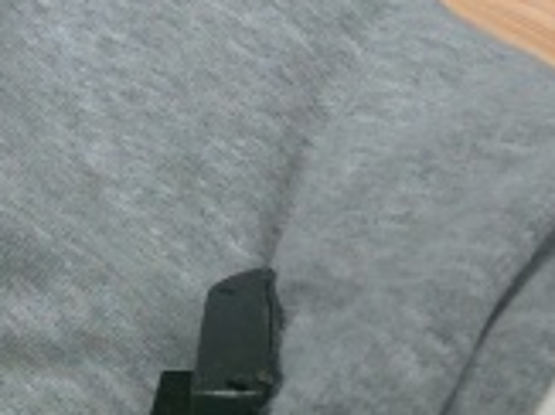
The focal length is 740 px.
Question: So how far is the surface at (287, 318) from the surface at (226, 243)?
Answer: roughly 1.2 in

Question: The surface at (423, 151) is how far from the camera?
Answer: roughly 3.8 in

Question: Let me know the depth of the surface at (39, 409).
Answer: roughly 4.4 in

